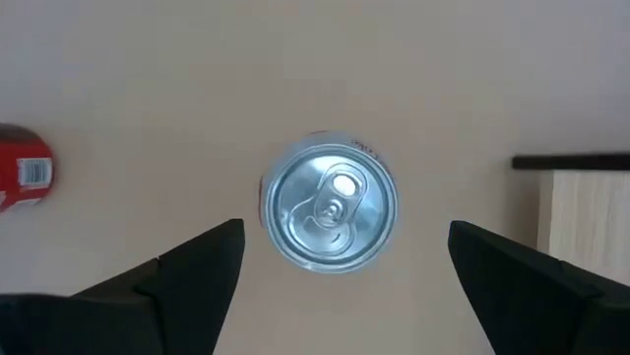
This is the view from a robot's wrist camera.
Question: Scanning the image from right to left, is the red cola can at column 27, row 172 passed before the silver can at column 329, row 196?
Answer: no

Question: Subtracting the camera distance of the silver can at column 329, row 196 from that of the red cola can at column 27, row 172, is the result positive or negative?
Answer: positive

Question: Would `dist(the red cola can at column 27, row 172) < dist(the silver can at column 329, row 196)` evaluate to true, with dist measured from the camera?
Answer: no

Question: To shove the red cola can at column 27, row 172 toward the middle of the image, which side of it do you press on, left or right?
Answer: left

